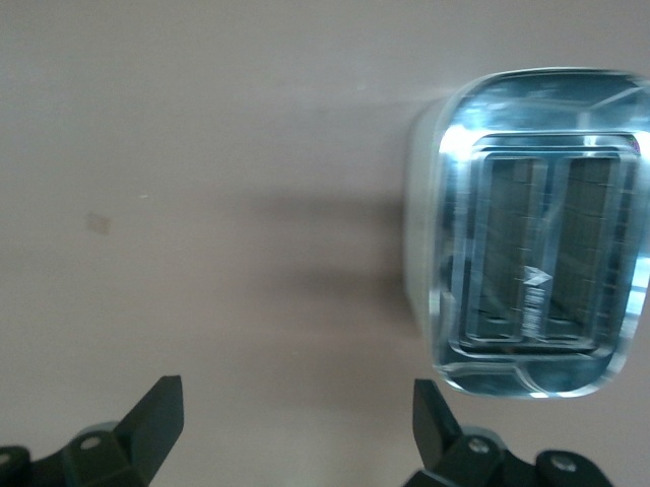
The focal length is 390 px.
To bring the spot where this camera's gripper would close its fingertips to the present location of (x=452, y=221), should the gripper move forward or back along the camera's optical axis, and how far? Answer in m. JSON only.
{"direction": "forward", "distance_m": 0.121}

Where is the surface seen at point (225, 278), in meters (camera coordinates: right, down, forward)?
(-0.128, 0.042, 0.496)

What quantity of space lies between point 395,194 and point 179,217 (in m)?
0.263

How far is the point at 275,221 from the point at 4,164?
33.9cm

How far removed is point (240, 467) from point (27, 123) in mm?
530

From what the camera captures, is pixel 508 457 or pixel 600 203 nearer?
pixel 508 457

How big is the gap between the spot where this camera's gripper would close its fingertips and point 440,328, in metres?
0.176

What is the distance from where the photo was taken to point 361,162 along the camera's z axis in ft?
1.490

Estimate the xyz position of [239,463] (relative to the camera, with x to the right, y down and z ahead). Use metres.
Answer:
(-0.128, 0.315, 0.563)

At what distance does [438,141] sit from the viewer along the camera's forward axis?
281 mm

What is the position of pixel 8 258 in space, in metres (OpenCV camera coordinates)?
(-0.412, 0.017, 0.502)

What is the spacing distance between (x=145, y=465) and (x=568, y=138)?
298 mm

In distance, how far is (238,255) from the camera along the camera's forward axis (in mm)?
488

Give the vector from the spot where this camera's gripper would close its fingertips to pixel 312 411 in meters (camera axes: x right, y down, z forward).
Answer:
(-0.010, 0.168, 0.372)

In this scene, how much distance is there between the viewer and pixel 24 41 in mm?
443

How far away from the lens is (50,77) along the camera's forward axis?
45.0cm

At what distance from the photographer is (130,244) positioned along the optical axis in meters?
0.491

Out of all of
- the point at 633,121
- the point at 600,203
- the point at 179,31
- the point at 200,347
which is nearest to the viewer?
the point at 633,121

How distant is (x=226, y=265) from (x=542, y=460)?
43.4cm

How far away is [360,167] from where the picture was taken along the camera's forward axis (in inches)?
17.93

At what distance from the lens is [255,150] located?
45.7cm

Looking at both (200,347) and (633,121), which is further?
(200,347)

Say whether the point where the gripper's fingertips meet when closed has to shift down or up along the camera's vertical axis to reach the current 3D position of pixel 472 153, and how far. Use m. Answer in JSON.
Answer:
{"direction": "up", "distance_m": 0.123}

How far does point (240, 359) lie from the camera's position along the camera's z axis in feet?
1.713

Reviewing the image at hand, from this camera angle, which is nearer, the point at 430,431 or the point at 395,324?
the point at 430,431

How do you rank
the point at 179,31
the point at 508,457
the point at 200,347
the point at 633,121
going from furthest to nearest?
the point at 200,347
the point at 179,31
the point at 633,121
the point at 508,457

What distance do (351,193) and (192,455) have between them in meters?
0.439
